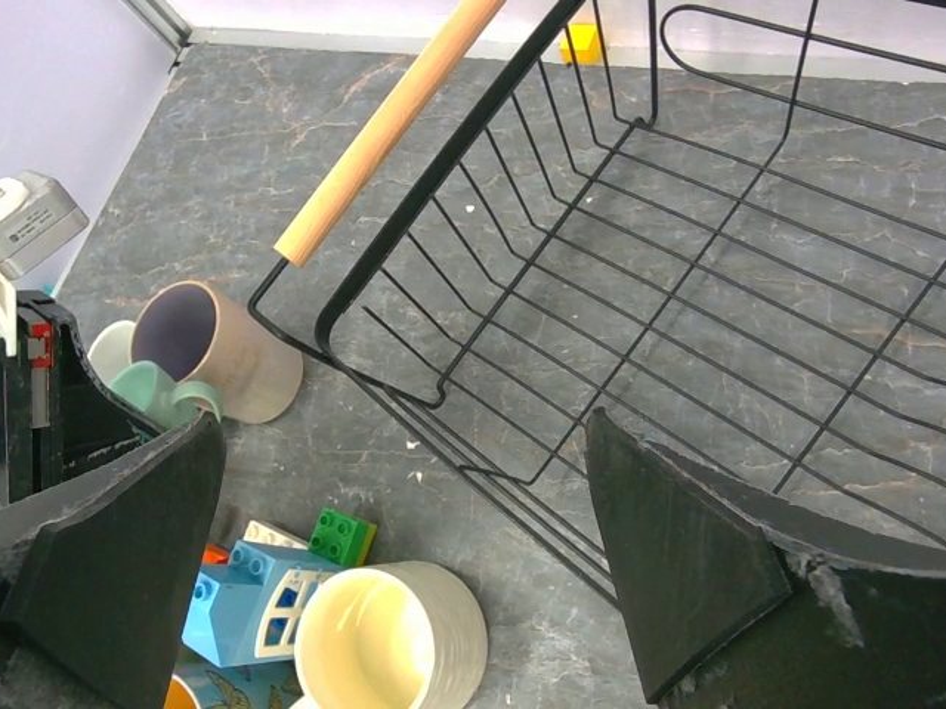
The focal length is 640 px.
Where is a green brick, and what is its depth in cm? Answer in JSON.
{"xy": [340, 539], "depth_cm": 44.4}
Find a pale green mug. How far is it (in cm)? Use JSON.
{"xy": [161, 398], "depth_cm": 37.0}
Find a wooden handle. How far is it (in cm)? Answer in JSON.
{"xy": [322, 210], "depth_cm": 33.0}
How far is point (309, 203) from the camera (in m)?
0.332
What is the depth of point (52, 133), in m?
0.757
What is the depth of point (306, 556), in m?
0.424
